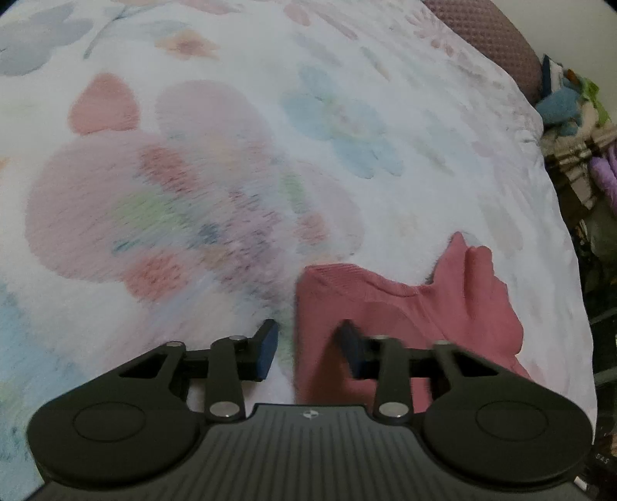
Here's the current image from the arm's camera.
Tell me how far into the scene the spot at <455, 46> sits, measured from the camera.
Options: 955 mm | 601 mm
955 mm

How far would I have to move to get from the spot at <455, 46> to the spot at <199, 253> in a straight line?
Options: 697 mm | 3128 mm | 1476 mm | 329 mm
1476 mm

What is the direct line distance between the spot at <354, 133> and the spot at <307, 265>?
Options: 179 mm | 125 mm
179 mm

